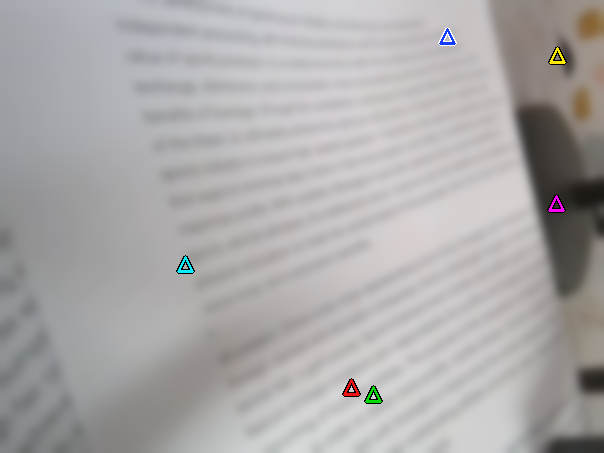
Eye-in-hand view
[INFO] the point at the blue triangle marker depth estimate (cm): 20.4
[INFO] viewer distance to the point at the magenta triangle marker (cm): 24.4
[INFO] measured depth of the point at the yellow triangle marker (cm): 33.7
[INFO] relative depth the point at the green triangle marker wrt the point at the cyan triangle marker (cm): 2.9
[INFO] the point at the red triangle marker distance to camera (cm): 13.6
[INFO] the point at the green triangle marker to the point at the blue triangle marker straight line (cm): 15.0
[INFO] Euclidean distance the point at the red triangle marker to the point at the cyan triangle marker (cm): 6.2
